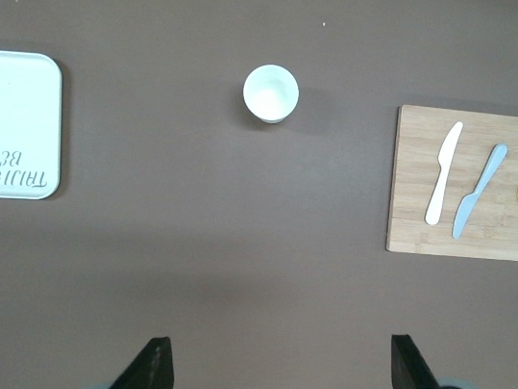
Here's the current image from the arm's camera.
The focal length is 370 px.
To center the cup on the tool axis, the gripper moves 4 cm left and 19 cm up.
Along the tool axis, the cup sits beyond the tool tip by 40 cm.
